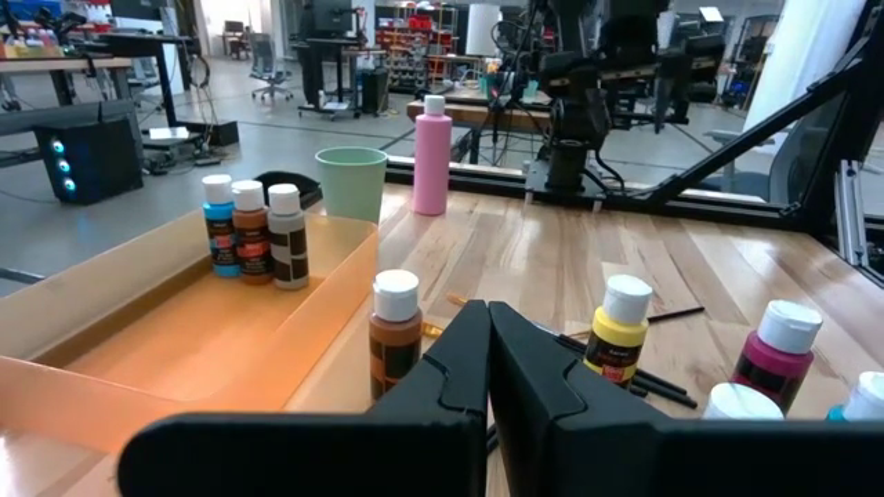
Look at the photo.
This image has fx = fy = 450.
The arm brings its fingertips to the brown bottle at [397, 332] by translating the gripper 4 cm left, 8 cm down and 14 cm forward.
